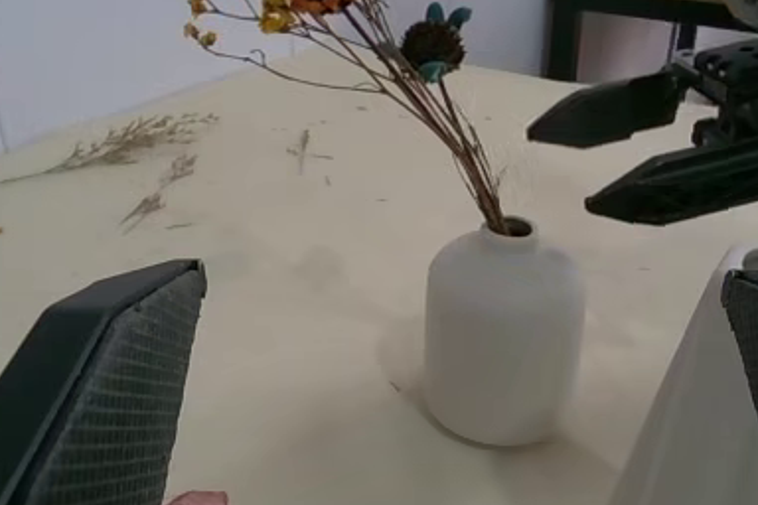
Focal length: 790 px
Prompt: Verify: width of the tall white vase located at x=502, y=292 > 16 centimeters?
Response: Nope

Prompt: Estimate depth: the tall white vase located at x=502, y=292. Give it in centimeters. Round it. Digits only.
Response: 33

